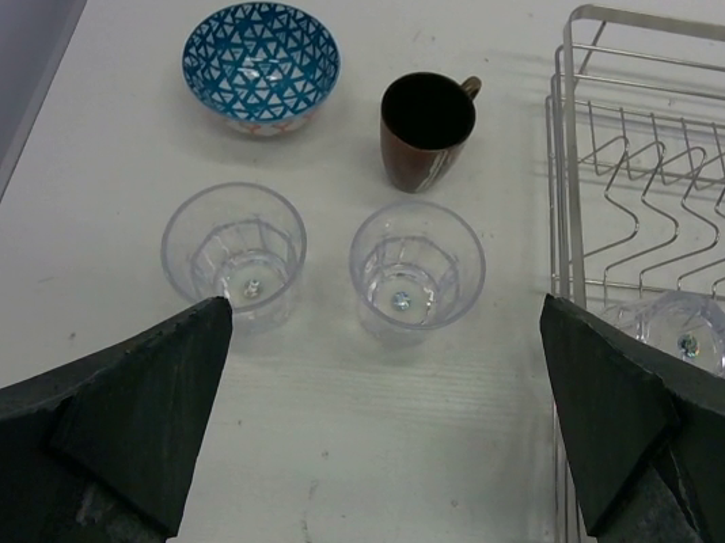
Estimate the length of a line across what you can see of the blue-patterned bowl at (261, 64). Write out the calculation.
Physical size ≈ 10.6 cm
Edge pixels: (222, 116), (300, 10)
Size in the image = √((300 - 222)² + (116 - 10)²) = 132 px
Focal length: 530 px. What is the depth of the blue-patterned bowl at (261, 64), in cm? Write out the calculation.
Distance = focal length × physical size / size in the image = 530 × 10.6 / 132 = 42.6 cm
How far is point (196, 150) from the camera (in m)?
0.428
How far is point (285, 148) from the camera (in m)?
0.439
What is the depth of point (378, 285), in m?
0.404
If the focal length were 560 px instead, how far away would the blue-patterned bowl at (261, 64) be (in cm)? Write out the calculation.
Distance = focal length × physical size / size in the image = 560 × 10.6 / 132 = 45.0 cm
